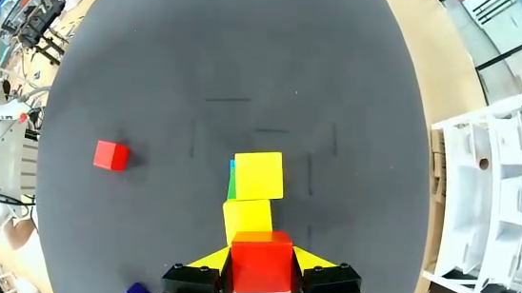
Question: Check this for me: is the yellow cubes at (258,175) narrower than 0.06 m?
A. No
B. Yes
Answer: B

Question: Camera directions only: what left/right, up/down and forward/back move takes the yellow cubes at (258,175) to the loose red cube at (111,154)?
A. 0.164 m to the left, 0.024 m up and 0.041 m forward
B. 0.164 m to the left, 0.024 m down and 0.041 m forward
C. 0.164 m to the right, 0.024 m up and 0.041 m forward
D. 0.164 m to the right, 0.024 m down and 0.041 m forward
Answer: A

